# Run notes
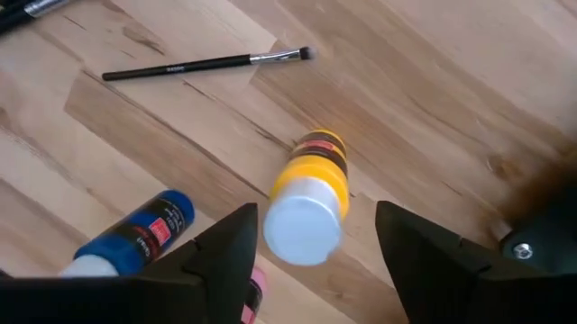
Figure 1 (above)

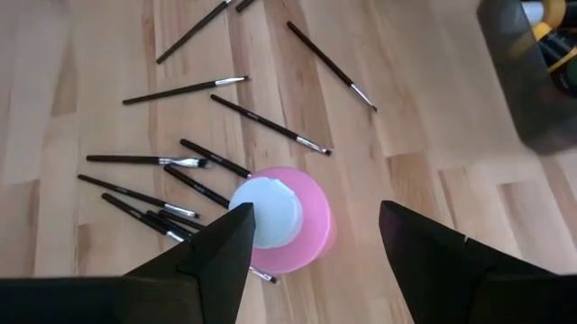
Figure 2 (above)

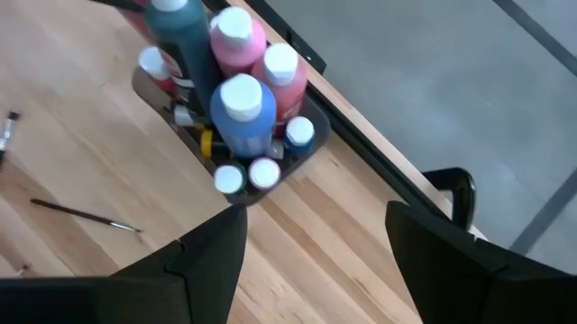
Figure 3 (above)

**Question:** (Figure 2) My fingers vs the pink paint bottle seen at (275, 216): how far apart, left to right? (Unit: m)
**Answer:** Left 0.018 m

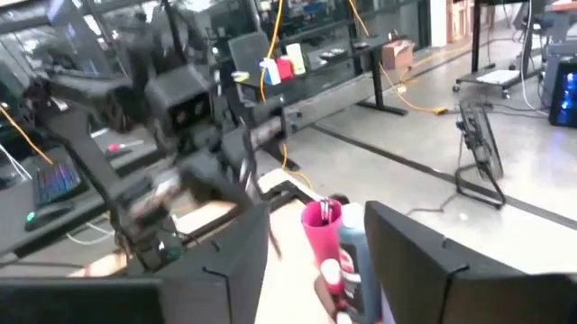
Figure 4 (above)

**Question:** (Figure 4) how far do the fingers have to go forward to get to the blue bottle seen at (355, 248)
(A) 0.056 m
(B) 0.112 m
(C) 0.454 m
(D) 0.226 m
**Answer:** D

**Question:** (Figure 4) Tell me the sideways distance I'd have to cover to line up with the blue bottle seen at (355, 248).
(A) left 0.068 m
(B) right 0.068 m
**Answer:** B

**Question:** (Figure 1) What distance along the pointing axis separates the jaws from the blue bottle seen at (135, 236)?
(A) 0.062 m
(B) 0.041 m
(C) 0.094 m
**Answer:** B

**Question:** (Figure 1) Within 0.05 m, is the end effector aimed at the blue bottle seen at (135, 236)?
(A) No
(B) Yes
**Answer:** A

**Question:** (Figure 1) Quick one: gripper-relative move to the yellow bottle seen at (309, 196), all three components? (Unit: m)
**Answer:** Left 0.005 m, then up 0.011 m, then back 0.008 m

